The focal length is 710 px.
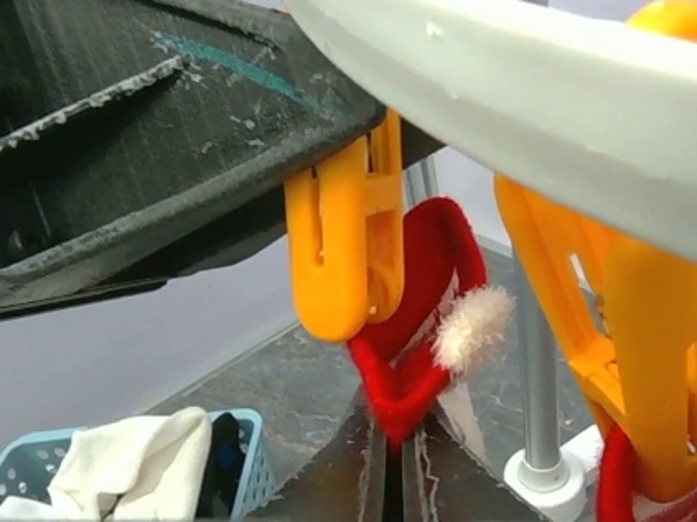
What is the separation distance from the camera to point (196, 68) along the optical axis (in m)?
0.119

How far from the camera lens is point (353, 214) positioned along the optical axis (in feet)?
0.382

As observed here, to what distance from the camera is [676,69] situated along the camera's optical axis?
0.054 metres

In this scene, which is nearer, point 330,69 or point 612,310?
point 612,310

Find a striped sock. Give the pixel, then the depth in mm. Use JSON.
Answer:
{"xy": [416, 302], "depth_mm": 131}

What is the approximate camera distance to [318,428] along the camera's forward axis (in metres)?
0.618

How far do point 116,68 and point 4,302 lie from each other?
0.150 feet

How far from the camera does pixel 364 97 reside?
0.345 feet

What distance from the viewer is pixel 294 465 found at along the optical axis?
587 mm

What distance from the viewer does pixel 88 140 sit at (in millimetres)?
132

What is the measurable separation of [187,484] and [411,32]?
376 millimetres

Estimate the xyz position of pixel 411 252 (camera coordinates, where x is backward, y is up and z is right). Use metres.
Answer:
(-0.134, 0.001, 0.012)

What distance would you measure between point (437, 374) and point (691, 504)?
44 millimetres

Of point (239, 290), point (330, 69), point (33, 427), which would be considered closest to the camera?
point (330, 69)

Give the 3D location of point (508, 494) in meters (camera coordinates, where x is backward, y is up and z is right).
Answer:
(-0.084, -0.029, 0.020)

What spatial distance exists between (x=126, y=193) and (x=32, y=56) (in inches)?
1.25

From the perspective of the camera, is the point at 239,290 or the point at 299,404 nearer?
the point at 299,404

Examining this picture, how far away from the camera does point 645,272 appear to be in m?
0.077
